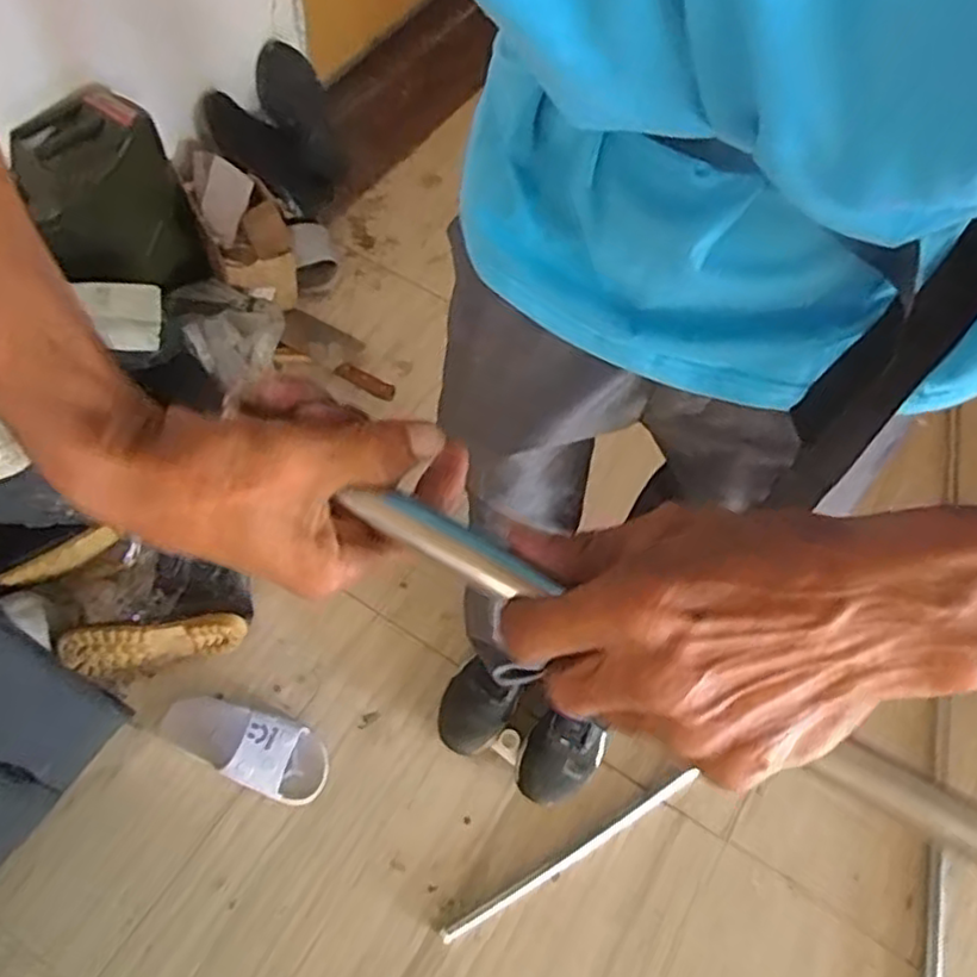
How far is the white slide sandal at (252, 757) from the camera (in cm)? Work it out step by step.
Opposite edges: (168, 708), (326, 783)
Real span: about 24.2 cm
Apparent span = sqrt((326 - 168)^2 + (783 - 708)^2) = 175 px
Focal length: about 780 px
Distance = focal length * real span / apparent span = 780 * 24.2 / 175 = 107.9 cm
